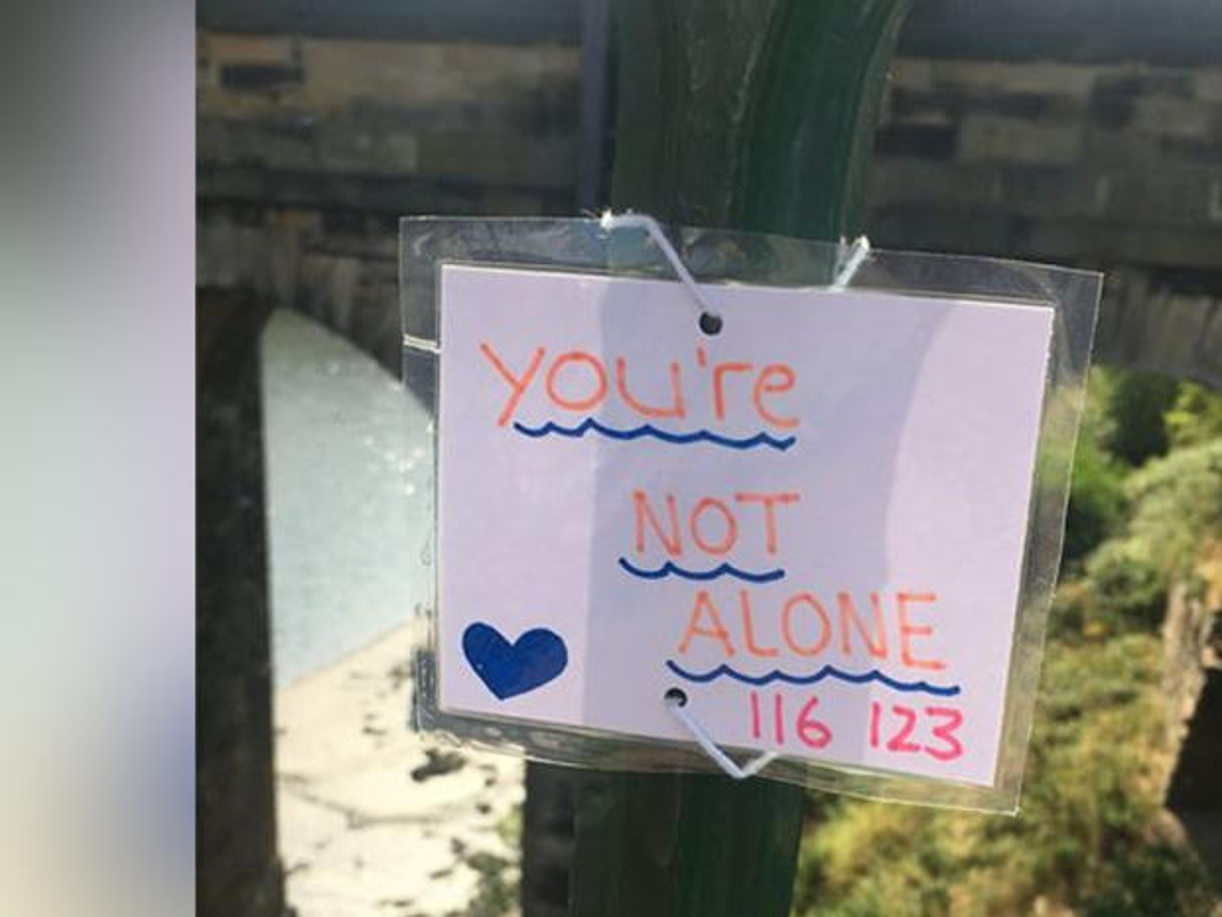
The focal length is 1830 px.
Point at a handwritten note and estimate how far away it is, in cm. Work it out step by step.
Location: (740, 515)
Edges: (444, 468), (1023, 551)
Span in pixels = sqrt((1023 - 444)^2 + (551 - 468)^2) = 585 px
Actual span ≈ 13.0 cm
Depth = focal length * actual span / span in pixels = 1830 * 13.0 / 585 = 40.7 cm
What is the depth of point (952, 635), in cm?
40.3
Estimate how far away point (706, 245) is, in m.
0.401
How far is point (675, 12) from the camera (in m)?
0.402
